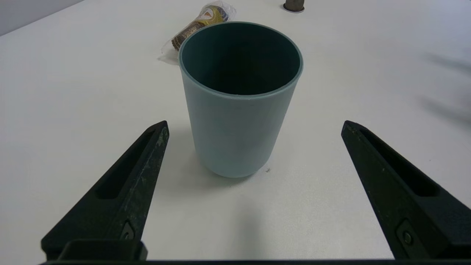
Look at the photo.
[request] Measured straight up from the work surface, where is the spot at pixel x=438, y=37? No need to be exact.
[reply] Relative to the work surface, the height of the spot at pixel x=438, y=37 is 0 cm.
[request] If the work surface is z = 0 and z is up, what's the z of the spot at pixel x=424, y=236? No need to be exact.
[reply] Measured up from the work surface, the spot at pixel x=424, y=236 is at 11 cm.
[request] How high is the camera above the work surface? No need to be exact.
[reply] The lens's height over the work surface is 18 cm.
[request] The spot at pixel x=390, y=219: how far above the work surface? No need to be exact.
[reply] The spot at pixel x=390, y=219 is 10 cm above the work surface.
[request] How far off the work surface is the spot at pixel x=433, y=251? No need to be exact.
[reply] Measured up from the work surface, the spot at pixel x=433, y=251 is at 11 cm.
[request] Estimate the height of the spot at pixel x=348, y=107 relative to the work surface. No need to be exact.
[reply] The spot at pixel x=348, y=107 is 0 cm above the work surface.
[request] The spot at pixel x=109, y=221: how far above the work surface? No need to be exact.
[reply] Relative to the work surface, the height of the spot at pixel x=109, y=221 is 11 cm.
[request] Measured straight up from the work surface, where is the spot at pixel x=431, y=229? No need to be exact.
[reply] Measured up from the work surface, the spot at pixel x=431, y=229 is at 12 cm.
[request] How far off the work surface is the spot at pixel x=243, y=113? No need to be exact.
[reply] The spot at pixel x=243, y=113 is 9 cm above the work surface.
